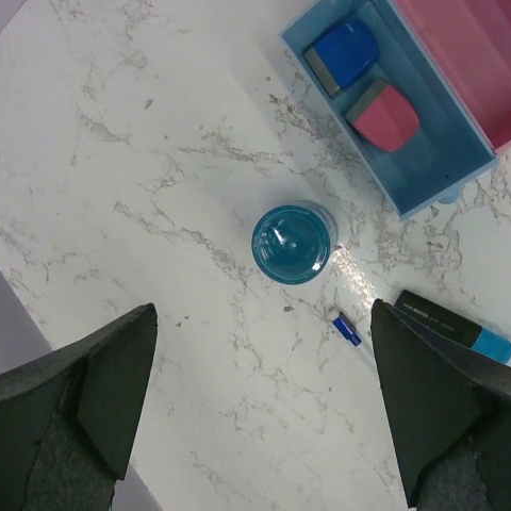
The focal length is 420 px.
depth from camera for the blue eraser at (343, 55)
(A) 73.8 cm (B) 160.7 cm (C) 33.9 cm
(C)
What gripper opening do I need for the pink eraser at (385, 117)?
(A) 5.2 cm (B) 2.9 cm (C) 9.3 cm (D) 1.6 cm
(A)
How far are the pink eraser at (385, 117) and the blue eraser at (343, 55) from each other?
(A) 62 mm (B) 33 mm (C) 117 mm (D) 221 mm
(A)
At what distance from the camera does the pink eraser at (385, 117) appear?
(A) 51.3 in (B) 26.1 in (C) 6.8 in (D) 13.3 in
(D)
